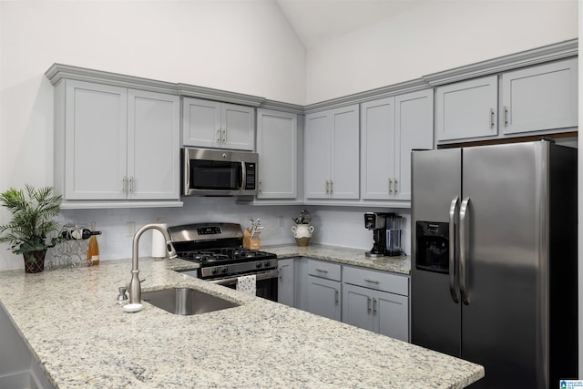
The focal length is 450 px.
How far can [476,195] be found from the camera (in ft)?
8.45

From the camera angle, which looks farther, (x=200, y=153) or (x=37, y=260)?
(x=200, y=153)

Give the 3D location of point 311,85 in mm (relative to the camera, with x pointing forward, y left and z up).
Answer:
(4824, -221, 1180)

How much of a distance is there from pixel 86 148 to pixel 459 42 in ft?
9.74

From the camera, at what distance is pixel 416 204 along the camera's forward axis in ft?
9.45

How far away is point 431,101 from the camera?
338 cm

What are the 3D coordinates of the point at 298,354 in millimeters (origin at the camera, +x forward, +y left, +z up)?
(1442, -22, -517)

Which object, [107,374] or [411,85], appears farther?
[411,85]

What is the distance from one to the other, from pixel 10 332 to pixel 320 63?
3.66m

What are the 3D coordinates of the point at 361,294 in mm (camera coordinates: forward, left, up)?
(3504, -546, -786)

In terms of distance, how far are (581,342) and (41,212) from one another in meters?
3.44

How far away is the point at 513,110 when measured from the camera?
2906mm

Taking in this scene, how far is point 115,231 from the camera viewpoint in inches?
142

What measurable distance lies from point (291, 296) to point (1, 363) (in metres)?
2.21

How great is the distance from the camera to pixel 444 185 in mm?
2732

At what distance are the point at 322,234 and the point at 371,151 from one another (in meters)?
1.24

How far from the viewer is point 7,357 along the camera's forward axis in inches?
125

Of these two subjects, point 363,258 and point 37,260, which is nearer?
point 37,260

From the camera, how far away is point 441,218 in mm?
2750

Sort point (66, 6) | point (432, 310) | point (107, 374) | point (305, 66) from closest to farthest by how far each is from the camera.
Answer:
point (107, 374) < point (432, 310) < point (66, 6) < point (305, 66)

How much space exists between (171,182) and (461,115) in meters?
2.25

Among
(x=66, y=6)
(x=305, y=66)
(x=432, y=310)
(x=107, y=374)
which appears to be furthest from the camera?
(x=305, y=66)

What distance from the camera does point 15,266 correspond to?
3.21 meters
